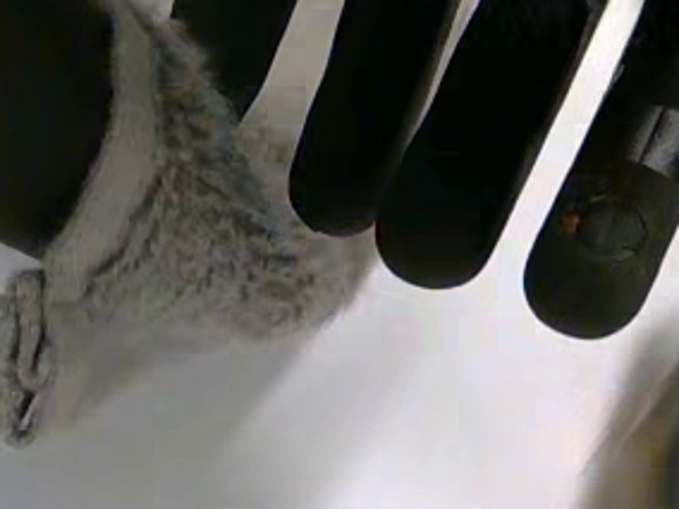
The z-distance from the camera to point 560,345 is 37.2 centimetres.
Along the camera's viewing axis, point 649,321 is 42.5 centimetres out.
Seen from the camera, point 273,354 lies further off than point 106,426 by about 4.6 centimetres.
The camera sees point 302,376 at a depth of 28.0 centimetres.
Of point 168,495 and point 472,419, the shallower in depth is point 168,495.
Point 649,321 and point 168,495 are 26.6 centimetres apart.
